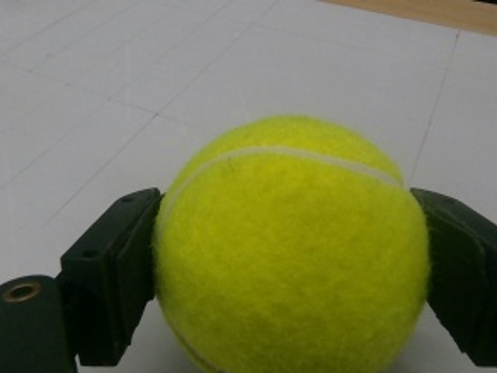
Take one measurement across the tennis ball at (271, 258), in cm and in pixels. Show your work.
Physical size ≈ 5.0 cm
Edge pixels: (155, 258), (428, 258)
Size in pixels = 428 − 155 = 273 px
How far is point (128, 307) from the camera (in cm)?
7.2
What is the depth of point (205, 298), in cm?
5.9
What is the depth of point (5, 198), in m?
0.149
